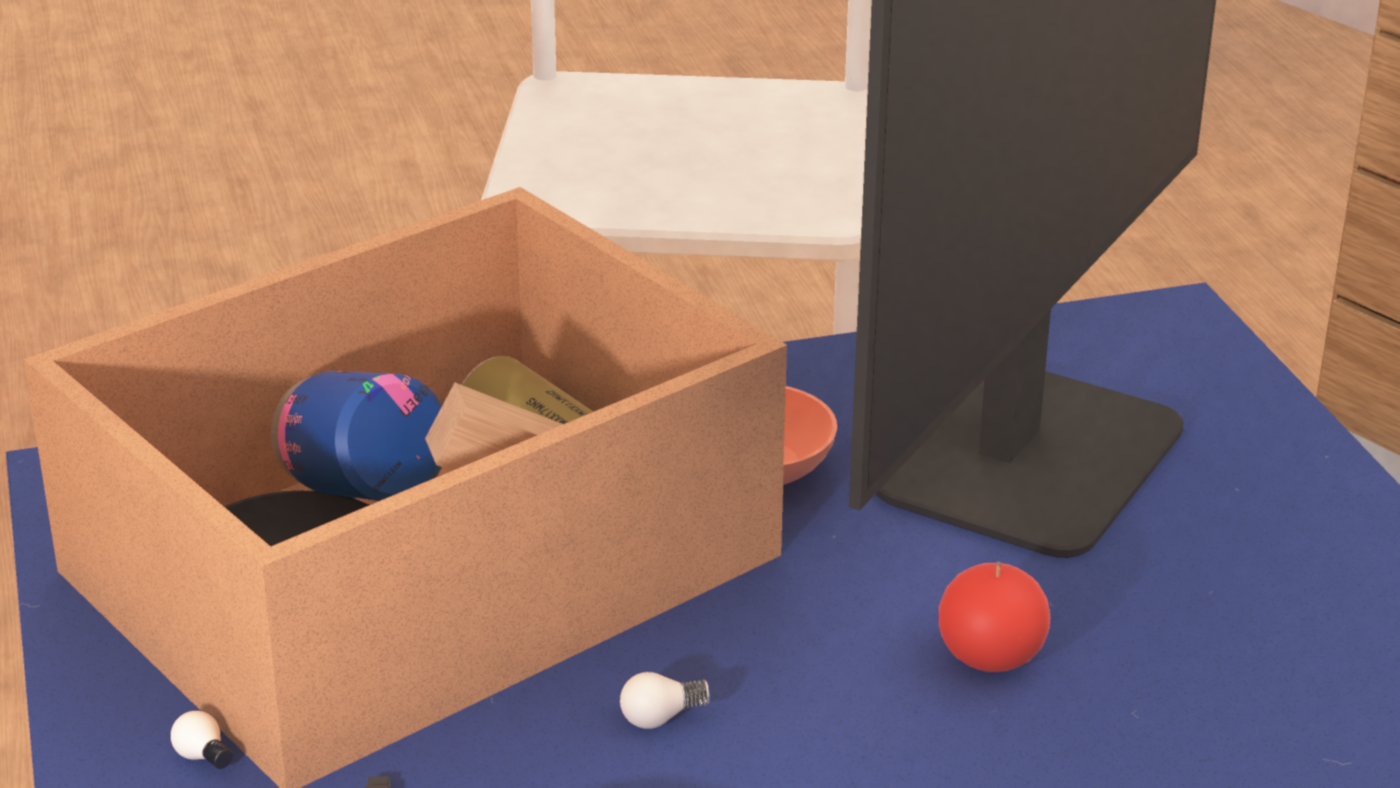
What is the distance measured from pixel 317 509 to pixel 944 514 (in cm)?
44.1

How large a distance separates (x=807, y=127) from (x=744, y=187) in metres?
0.175

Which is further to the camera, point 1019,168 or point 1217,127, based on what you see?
point 1217,127

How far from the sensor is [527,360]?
186.9 cm

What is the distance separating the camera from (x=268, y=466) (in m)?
1.755

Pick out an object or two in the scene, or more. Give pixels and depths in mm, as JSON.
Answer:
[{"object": "jar", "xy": [356, 433], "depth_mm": 1608}, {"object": "bulb", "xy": [659, 698], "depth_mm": 1529}]

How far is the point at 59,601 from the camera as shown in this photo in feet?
5.447

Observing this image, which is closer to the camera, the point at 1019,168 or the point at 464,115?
the point at 1019,168

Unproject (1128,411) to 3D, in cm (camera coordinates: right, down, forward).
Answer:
(32.5, 1.3, 185.8)

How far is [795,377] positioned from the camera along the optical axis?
75.49 inches

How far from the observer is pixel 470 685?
1560mm

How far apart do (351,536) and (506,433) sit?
172 millimetres

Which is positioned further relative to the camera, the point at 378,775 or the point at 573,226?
the point at 573,226

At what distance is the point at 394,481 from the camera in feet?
5.333

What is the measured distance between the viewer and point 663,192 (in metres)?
2.724

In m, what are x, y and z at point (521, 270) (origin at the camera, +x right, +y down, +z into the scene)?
(-0.133, -0.092, 1.832)

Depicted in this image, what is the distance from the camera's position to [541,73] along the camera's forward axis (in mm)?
2975

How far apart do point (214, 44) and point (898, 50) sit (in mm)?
3009
